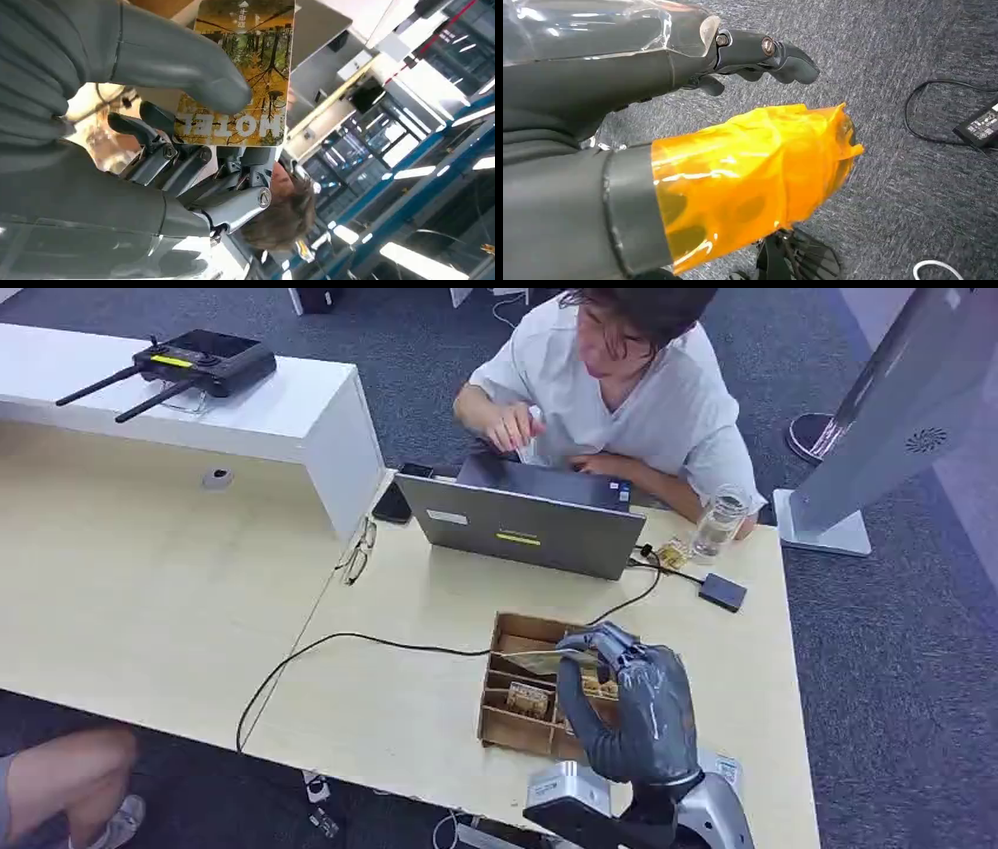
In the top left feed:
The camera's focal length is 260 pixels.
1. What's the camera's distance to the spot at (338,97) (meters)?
2.969 meters.
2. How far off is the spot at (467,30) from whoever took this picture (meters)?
4.584 meters.
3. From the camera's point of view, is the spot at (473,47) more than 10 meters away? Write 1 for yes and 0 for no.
0
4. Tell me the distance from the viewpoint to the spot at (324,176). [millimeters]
5520 millimeters.
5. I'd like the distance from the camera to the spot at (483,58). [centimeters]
450.1 centimeters.
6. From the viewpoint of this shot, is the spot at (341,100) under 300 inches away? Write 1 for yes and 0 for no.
1
